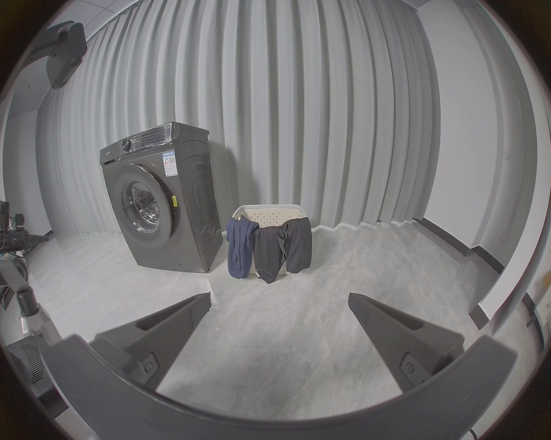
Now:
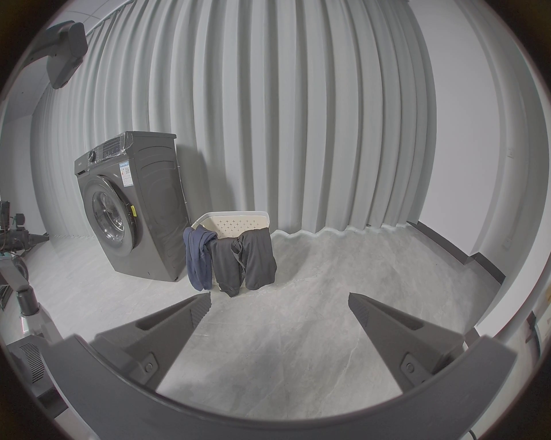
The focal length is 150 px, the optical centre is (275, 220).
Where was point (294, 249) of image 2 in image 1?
[316, 241]
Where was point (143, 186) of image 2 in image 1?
[186, 177]
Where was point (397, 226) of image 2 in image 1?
[405, 222]
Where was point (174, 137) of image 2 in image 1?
[207, 133]
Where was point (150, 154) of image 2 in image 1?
[191, 147]
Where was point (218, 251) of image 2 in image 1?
[262, 239]
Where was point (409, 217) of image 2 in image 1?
[415, 214]
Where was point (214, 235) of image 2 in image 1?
[257, 224]
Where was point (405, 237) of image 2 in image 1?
[412, 232]
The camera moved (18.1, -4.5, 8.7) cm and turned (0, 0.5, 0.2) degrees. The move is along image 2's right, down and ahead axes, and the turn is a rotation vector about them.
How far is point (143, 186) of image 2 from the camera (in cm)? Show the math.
Match in image 1: (186, 177)
Lens distortion: too large to triangulate
Estimated depth ≈ 54.7 cm
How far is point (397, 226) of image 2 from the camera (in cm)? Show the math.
Match in image 1: (405, 222)
Lens distortion: too large to triangulate
Estimated depth ≈ 136.1 cm
